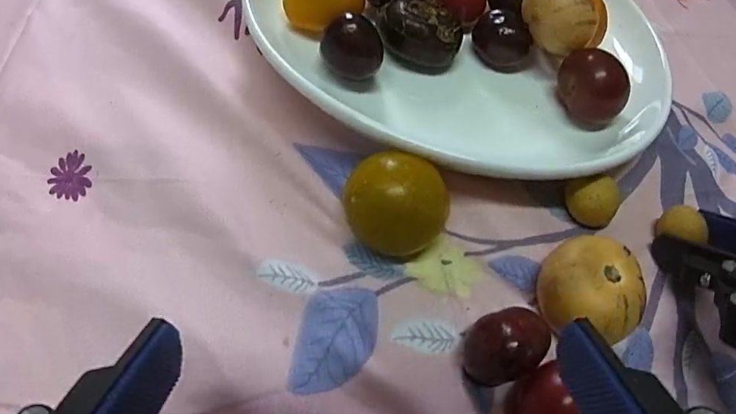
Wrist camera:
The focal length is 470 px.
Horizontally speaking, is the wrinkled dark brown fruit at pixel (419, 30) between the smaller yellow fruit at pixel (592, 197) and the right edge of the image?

no

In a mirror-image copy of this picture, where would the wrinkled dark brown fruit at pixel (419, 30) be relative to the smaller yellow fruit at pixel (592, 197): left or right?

right

